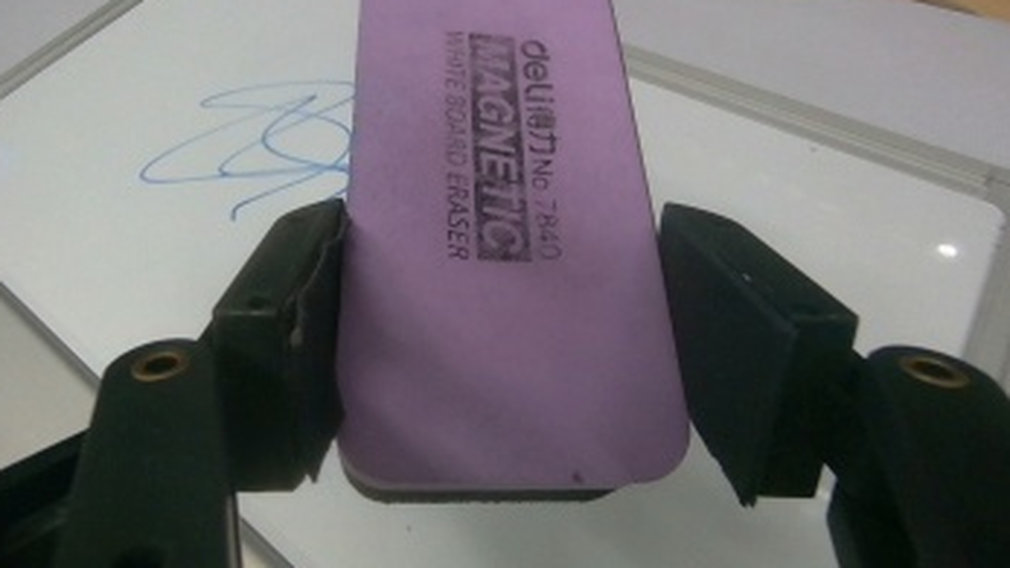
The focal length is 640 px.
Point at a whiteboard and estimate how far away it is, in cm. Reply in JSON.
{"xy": [112, 176], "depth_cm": 29.1}
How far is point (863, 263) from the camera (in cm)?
22.0
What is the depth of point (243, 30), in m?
0.345
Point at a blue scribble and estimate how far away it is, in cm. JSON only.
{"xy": [277, 147], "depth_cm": 28.8}
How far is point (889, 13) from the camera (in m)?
0.306
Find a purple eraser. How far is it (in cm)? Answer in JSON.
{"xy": [510, 371], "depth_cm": 8.5}
